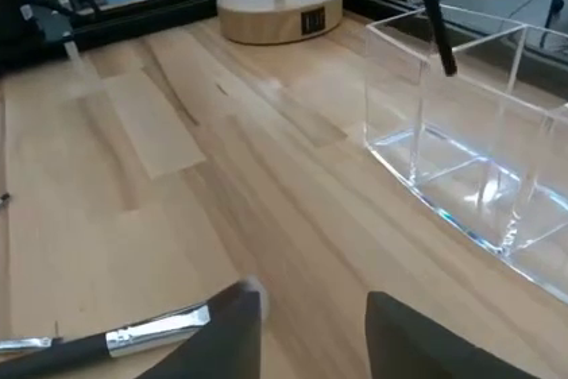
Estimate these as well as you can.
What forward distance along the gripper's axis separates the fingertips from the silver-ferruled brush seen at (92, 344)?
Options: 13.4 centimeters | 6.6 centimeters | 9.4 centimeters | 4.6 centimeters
6.6 centimeters
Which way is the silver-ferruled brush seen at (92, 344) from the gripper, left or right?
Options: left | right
left
